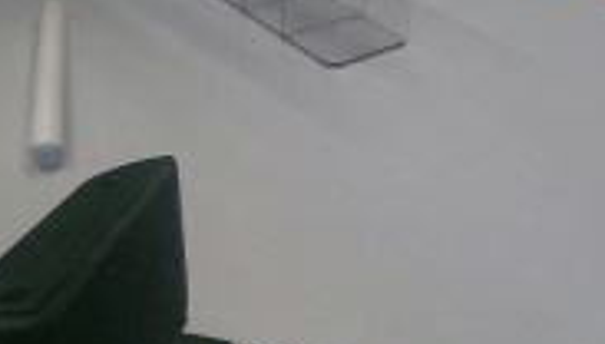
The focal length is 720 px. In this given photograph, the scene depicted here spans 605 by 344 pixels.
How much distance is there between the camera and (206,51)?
1.261ft

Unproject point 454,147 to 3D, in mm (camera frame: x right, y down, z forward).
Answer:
(69, -11, 321)

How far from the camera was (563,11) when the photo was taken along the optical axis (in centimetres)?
45.7

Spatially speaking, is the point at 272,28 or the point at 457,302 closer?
the point at 457,302

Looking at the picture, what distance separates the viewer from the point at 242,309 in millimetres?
239

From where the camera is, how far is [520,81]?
0.38m

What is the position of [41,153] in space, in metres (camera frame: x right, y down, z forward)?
(-0.101, -0.007, 0.291)

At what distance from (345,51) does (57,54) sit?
0.470 ft

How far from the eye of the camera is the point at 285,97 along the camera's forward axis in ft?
1.15

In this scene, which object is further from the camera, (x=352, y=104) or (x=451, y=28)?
(x=451, y=28)

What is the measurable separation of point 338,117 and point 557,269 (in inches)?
4.96

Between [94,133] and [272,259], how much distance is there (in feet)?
0.36

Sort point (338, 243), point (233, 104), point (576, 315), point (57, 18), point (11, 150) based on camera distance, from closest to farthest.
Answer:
point (576, 315) → point (338, 243) → point (11, 150) → point (233, 104) → point (57, 18)

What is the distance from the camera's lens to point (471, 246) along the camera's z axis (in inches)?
10.54

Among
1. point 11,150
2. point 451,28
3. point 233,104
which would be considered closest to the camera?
point 11,150

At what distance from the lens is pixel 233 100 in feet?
1.14

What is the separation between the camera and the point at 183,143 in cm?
31.5

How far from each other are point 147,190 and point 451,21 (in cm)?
37.7

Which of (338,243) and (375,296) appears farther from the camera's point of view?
(338,243)

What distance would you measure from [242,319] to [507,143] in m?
0.16

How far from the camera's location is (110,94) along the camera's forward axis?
1.129 feet

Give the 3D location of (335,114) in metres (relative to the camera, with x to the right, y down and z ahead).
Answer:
(0.016, -0.028, 0.339)

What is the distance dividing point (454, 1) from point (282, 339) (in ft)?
0.99
